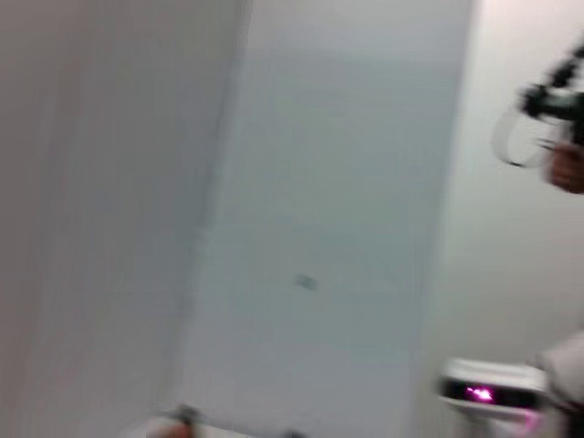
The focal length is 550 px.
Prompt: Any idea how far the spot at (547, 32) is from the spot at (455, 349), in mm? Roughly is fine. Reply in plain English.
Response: From the spot at (547, 32) to the spot at (455, 349) it is 845 mm.

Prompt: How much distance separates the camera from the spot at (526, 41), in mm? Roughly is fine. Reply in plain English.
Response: Judging by eye, the spot at (526, 41) is 1454 mm from the camera.

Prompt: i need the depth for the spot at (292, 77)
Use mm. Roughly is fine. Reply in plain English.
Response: The image puts the spot at (292, 77) at a depth of 991 mm.

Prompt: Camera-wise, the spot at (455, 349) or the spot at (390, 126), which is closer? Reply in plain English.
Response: Looking at the spot at (455, 349) and the spot at (390, 126), the camera sits closer to the spot at (390, 126).

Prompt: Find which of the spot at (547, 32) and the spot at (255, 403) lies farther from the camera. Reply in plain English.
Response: Out of the spot at (547, 32) and the spot at (255, 403), the one further from the camera is the spot at (547, 32).

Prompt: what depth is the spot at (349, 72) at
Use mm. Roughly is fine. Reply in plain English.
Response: The spot at (349, 72) lies at roughly 960 mm from the camera.

